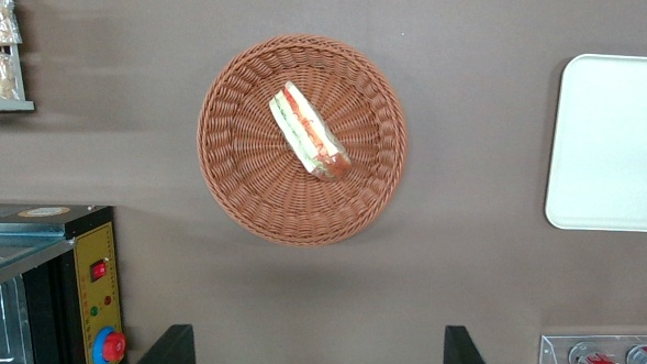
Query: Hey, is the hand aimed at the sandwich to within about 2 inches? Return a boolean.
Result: False
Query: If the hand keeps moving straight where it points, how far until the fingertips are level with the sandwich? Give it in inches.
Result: 15.4 inches.
